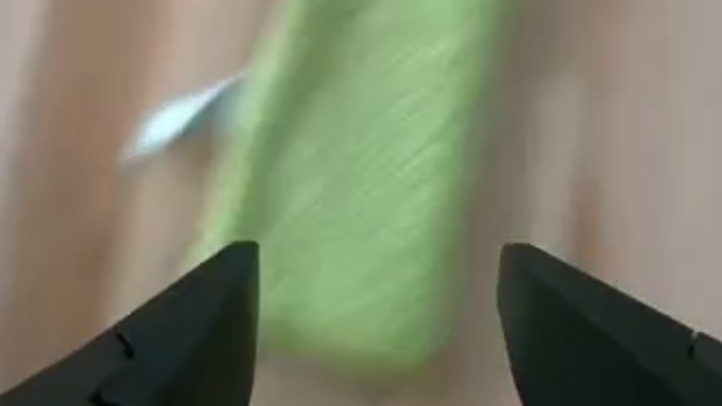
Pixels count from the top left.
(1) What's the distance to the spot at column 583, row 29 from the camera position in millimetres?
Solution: It's 231 mm away.
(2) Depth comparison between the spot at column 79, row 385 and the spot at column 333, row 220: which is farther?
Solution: That would be the spot at column 333, row 220.
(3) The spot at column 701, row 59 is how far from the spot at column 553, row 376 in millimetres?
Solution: I get 182 mm.
